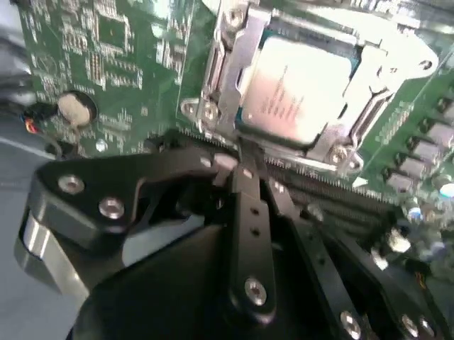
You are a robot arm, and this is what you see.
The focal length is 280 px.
- What's the range from the camera to the black linkage? [m]
- 0.086 metres.
- How far should the jaws open to grab the cpu? [m]
- 0.044 metres.
